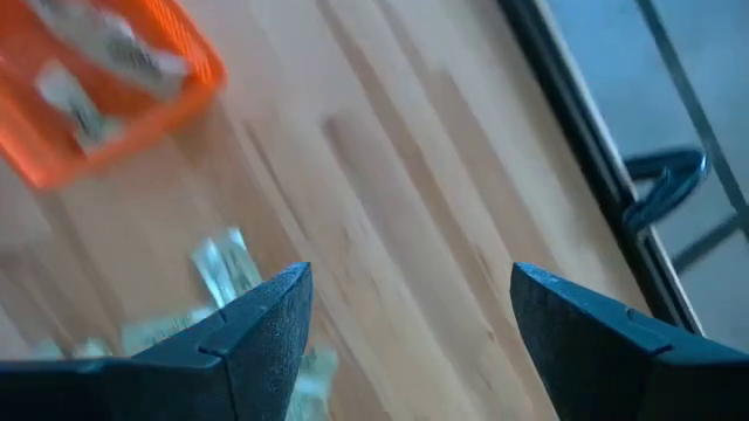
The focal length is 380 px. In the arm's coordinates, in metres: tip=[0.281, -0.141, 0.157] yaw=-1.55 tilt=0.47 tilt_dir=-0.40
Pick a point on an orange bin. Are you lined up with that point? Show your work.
Orange bin: pixel (40, 147)
Spot straight below the gripper: (346, 253)
Offset right in the picture ≈ -0.173 m
Offset up in the picture ≈ 0.059 m
Picture right, in the arm's axes = (cos(yaw), sin(yaw)) = (cos(-1.55), sin(-1.55)) = (0.021, -1.000)
Picture up, in the arm's axes = (-sin(yaw), cos(yaw)) = (1.000, 0.021)
Move = offset right × picture right + offset up × picture up = -0.173 × (0.021, -1.000) + 0.059 × (1.000, 0.021) = (0.055, 0.174) m
New position = tip + move = (0.281, -0.141) + (0.055, 0.174) = (0.336, 0.033) m
Distance to move = √(0.055² + 0.174²) = 0.182 m
Lined up (within 0.02 m)? 0.182 ≥ 0.02, so no
